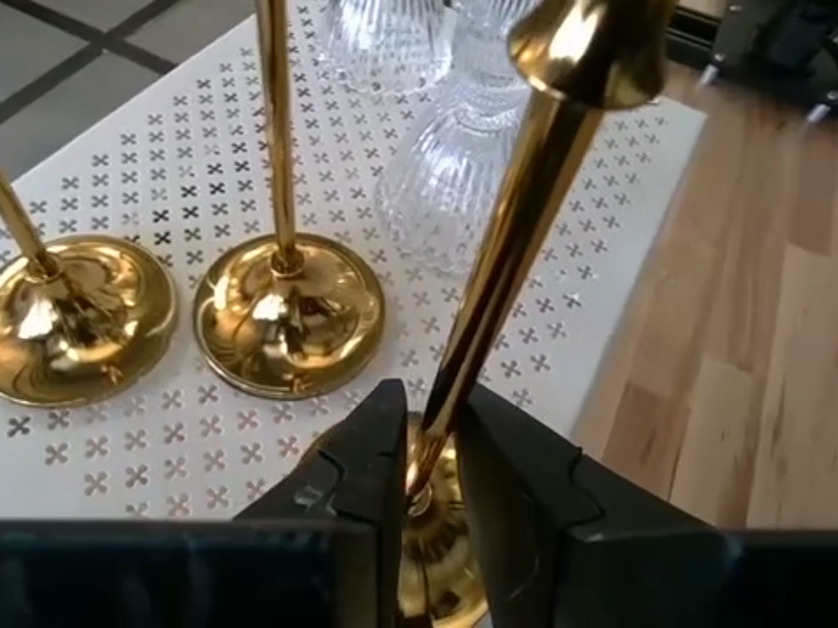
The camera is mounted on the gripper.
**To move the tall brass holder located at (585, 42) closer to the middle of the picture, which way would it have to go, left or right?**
Left.

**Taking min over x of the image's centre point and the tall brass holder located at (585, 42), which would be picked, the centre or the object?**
The centre.

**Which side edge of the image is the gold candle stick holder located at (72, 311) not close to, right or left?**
Right.

